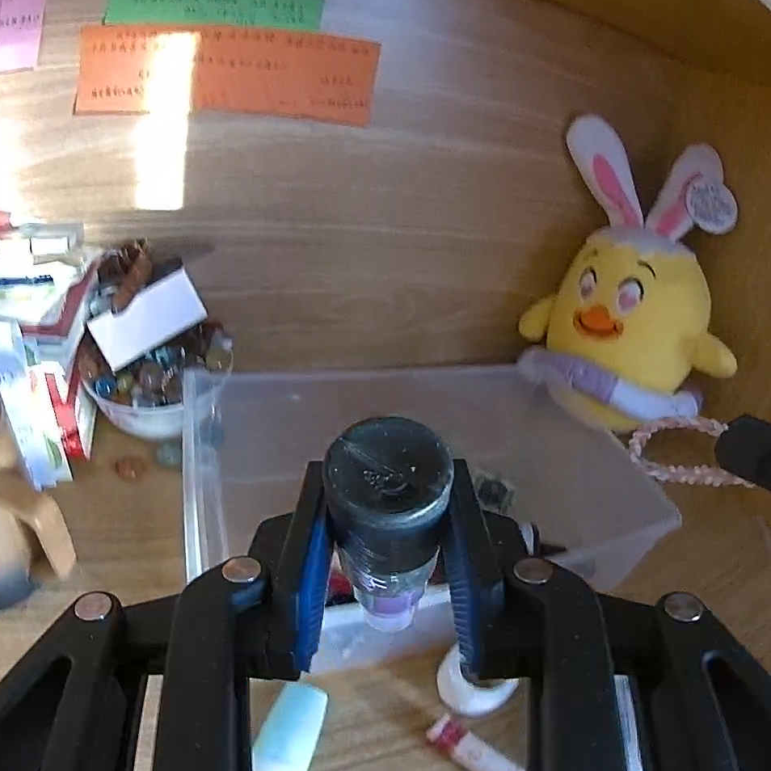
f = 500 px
### Report x, y, z in mm for the brown mug, relative to the camera, with axes x right, y down, z forward.
(-179, 91, 172)

### Could you estimate the x, y, z coordinates of the white tape roll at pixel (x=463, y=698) relative to the camera? I'd like them in mm, and the axes are x right, y down, z forward.
(36, 163, 193)

